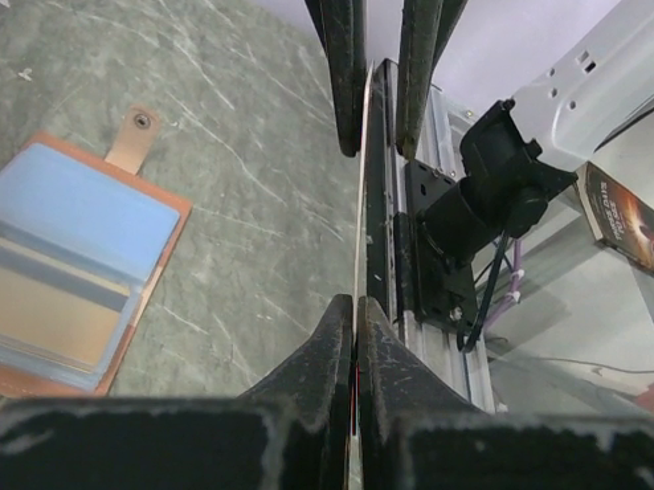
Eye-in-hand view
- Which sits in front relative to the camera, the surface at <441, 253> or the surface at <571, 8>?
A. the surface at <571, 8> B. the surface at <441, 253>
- B
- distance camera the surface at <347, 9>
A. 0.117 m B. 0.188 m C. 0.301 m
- A
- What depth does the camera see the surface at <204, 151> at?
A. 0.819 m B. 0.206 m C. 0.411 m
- C
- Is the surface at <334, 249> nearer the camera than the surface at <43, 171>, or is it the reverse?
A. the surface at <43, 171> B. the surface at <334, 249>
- A
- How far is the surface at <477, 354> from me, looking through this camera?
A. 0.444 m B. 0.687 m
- A
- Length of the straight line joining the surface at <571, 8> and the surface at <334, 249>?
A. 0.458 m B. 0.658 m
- A
